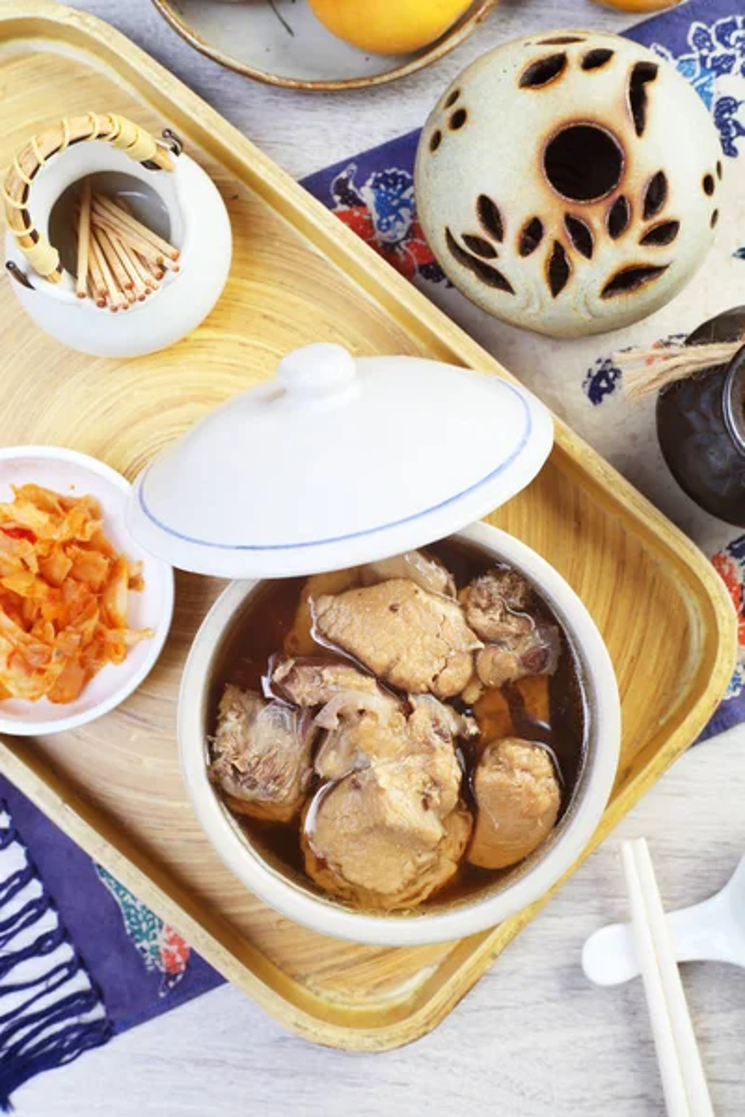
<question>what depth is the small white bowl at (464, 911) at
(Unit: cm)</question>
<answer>Around 43.7 centimetres.</answer>
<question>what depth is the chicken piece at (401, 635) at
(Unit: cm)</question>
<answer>Around 45.4 centimetres.</answer>
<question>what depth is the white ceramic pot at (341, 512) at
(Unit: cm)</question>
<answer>Around 39.8 centimetres.</answer>
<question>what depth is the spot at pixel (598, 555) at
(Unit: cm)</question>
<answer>Around 50.6 centimetres.</answer>
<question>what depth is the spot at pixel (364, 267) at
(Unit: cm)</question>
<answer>Around 49.8 centimetres.</answer>
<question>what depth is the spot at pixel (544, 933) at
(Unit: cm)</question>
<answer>Around 53.9 centimetres.</answer>
